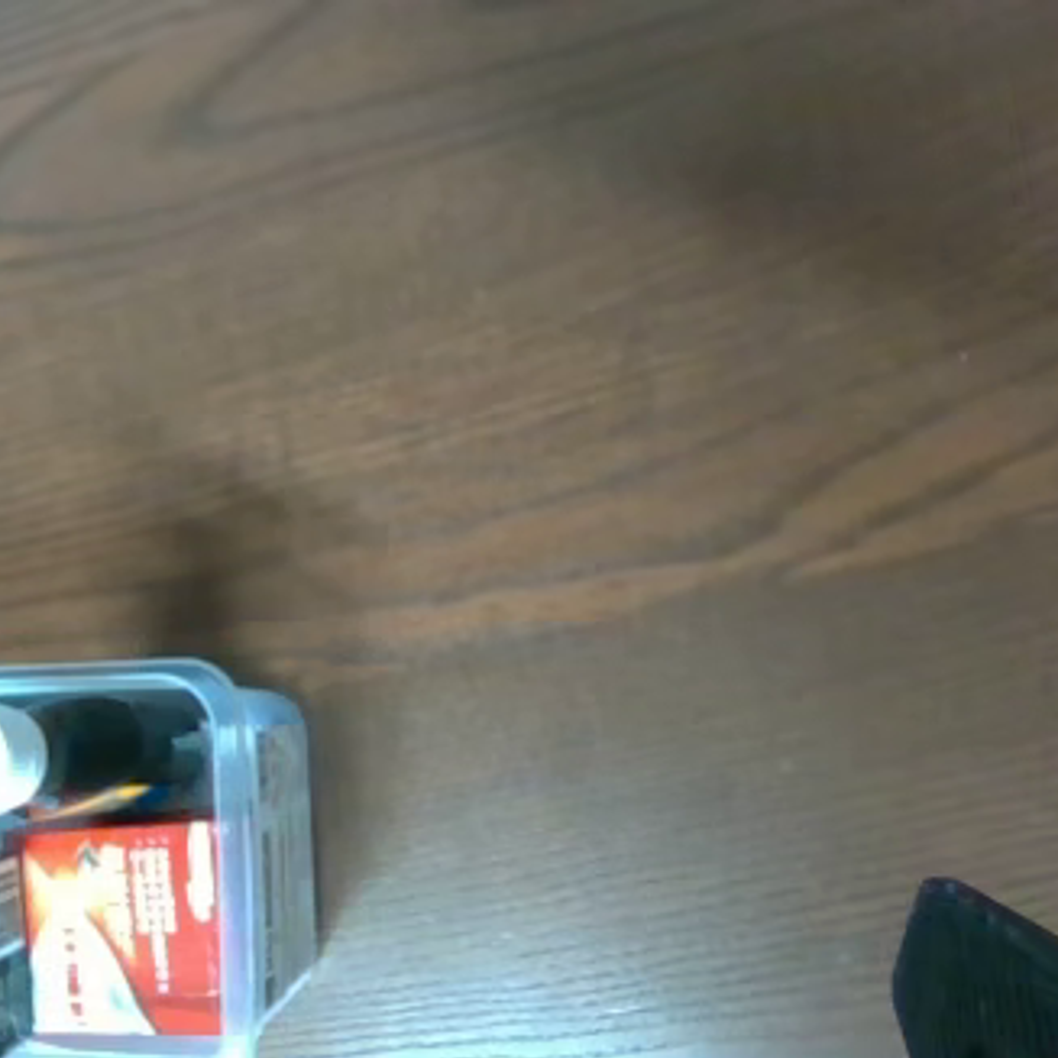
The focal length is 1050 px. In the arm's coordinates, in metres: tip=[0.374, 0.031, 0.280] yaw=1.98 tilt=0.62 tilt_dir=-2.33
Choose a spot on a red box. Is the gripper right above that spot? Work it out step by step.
Red box: at (118, 878)
Spot straight below the gripper: (606, 783)
Gap right in the picture ≈ -0.150 m
Gap up in the picture ≈ -0.029 m
Picture right, in the arm's axes = (cos(yaw), sin(yaw)) = (cos(1.98), sin(1.98)) = (-0.398, 0.917)
Picture up, in the arm's axes = (-sin(yaw), cos(yaw)) = (-0.917, -0.398)
Move = gap right · picture right + gap up · picture up = -0.150 · (-0.398, 0.917) + (-0.029) · (-0.917, -0.398) = (0.086, -0.126) m
Target = tip + move = (0.374, 0.031) + (0.086, -0.126) = (0.460, -0.095) m
Distance to move = √(0.086² + (-0.126)²) = 0.153 m
Lined up (within 0.02 m)? 0.153 ≥ 0.02, so no
